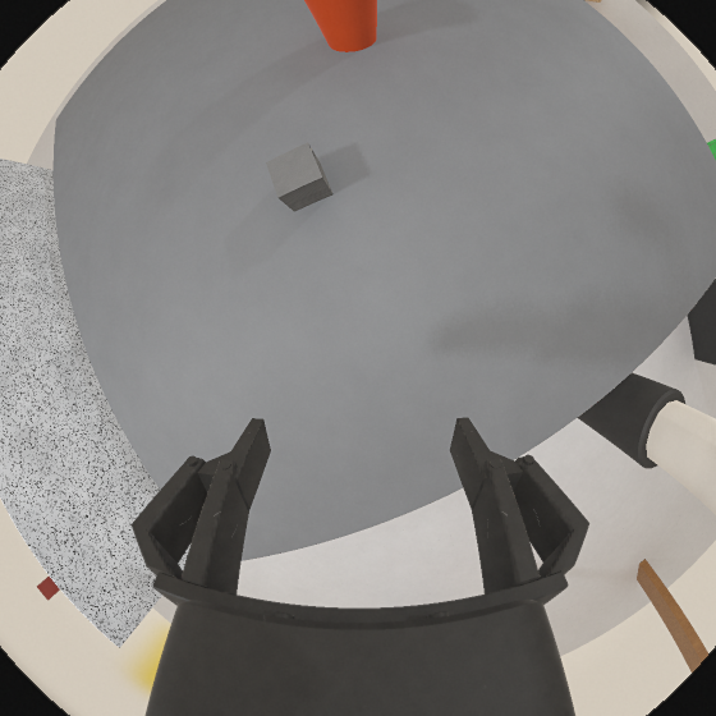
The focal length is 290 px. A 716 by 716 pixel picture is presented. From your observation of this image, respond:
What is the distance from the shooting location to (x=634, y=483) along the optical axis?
973 millimetres

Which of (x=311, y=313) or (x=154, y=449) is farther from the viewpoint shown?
(x=154, y=449)

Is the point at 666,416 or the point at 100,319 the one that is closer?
the point at 666,416

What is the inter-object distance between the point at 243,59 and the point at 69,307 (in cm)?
55.0

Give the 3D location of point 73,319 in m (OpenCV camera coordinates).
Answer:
(-0.573, -0.079, 0.368)

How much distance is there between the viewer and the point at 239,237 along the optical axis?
21.1 centimetres

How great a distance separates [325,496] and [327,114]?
343mm

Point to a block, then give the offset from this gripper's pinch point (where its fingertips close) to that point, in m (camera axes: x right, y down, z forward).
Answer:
[298, 178], offset (-0.041, -0.159, 0.038)

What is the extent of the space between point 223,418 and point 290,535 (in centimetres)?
14.4

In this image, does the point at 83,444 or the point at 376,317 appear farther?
the point at 83,444

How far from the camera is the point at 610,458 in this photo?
978 millimetres

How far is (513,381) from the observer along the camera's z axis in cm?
20.2

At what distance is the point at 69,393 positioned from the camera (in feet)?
1.028

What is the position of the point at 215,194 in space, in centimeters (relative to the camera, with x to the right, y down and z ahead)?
(-12.9, -14.8, 20.7)

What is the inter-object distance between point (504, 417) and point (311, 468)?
17.1 cm

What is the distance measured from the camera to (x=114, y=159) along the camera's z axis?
0.701ft

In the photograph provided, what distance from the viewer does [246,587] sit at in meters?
1.479

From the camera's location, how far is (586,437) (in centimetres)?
98.5
